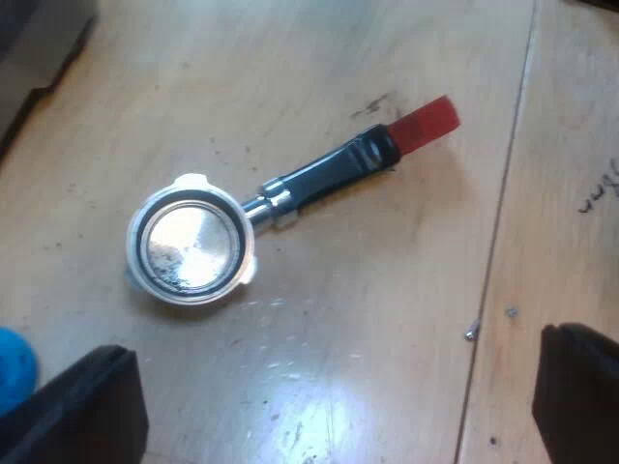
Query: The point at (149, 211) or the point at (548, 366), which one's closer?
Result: the point at (548, 366)
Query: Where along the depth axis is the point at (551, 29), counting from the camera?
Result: 420mm
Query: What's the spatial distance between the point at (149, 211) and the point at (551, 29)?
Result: 310mm
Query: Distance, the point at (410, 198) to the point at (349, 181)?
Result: 41mm
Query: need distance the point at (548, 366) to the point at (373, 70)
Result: 310mm
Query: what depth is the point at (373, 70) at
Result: 390mm
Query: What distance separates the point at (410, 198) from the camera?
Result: 354mm
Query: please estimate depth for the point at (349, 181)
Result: 339mm
